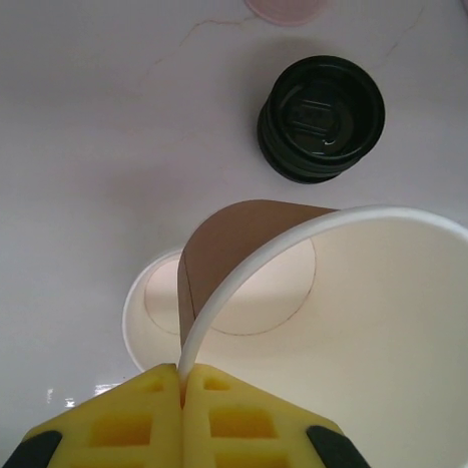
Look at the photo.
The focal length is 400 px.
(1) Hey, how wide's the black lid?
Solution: around 9.9cm
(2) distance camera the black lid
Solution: around 31.6cm
